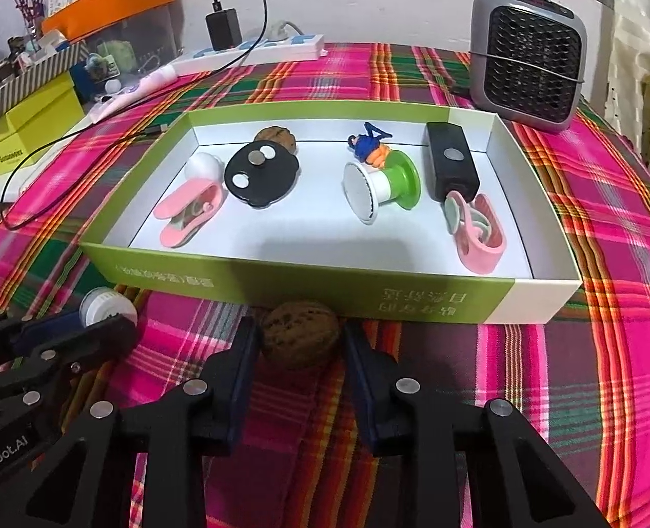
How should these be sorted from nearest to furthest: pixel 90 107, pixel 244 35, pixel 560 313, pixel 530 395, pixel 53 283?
pixel 530 395, pixel 560 313, pixel 53 283, pixel 90 107, pixel 244 35

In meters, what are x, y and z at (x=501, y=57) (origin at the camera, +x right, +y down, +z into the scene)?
(0.160, -0.174, 0.199)

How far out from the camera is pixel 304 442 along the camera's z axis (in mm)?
107

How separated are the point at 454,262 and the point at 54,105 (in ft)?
1.825

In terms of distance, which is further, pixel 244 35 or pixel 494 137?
pixel 244 35

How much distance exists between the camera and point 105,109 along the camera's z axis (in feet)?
1.064

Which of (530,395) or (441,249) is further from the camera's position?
(441,249)

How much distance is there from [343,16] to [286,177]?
0.498 m

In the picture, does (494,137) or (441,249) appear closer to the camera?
(441,249)

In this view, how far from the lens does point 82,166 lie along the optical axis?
254mm

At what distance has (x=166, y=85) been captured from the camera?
14.78 inches

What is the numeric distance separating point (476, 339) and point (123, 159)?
1.042ft

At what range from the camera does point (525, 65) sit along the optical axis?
0.196m

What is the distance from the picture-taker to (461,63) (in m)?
0.368

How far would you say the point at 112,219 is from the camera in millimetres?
152

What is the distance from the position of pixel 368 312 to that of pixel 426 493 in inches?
3.42

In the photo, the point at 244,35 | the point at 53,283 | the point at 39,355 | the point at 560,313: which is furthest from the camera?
the point at 244,35

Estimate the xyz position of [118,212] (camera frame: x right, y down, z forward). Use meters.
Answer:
(-0.122, -0.029, 0.156)

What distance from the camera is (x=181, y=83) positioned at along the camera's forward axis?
0.380m

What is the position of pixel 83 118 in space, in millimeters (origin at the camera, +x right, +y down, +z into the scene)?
(-404, -244, 376)

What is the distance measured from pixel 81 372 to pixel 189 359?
0.050 meters

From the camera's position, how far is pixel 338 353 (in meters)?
0.129

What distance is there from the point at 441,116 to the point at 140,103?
0.385 meters
